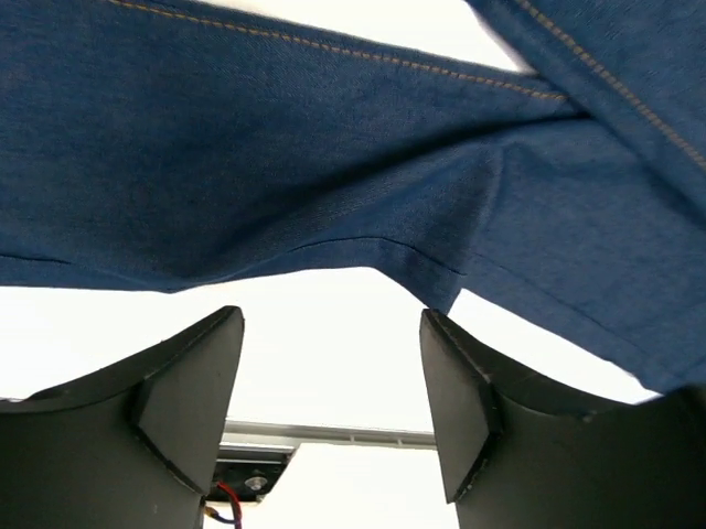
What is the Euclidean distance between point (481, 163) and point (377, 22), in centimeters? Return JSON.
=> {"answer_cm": 8.5}
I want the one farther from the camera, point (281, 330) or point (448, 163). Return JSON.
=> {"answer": "point (281, 330)"}
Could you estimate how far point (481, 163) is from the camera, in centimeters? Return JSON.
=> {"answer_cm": 21.8}
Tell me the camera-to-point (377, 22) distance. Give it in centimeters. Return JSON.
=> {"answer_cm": 17.5}
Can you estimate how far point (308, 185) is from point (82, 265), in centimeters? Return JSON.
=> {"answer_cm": 12.5}
